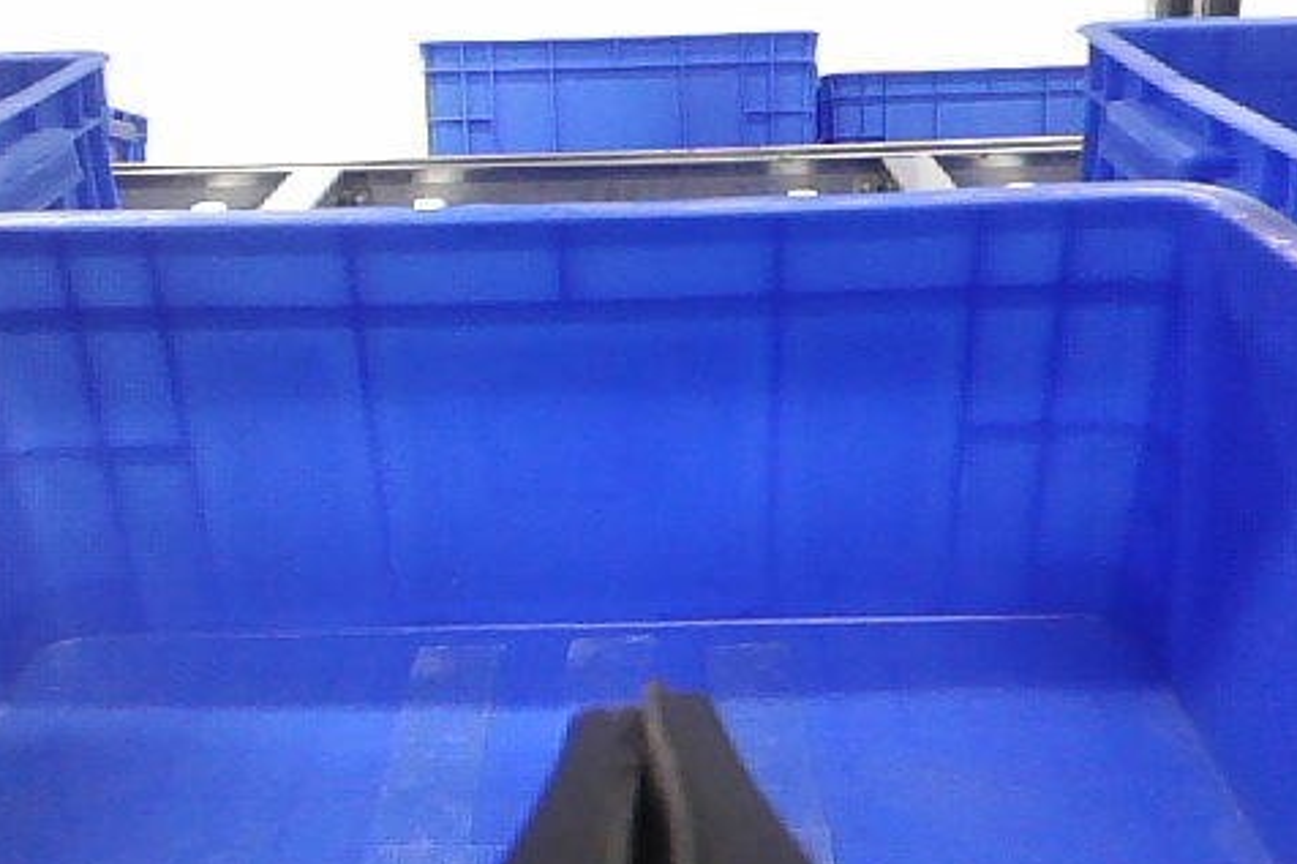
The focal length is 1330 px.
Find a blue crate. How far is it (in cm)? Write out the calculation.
Location: (690, 91)
Edge pixels: (430, 99), (817, 88)
Size in pixels = √((817 - 430)² + (99 - 88)²) = 387 px
Physical size ≈ 37.7 cm
Distance from the camera = focal length · physical size / size in pixels = 1330 · 37.7 / 387 = 129.6 cm
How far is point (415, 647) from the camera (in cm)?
47.3
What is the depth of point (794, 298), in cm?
42.7
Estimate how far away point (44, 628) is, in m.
0.47
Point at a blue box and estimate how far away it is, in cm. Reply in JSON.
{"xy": [205, 554], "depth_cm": 46.8}
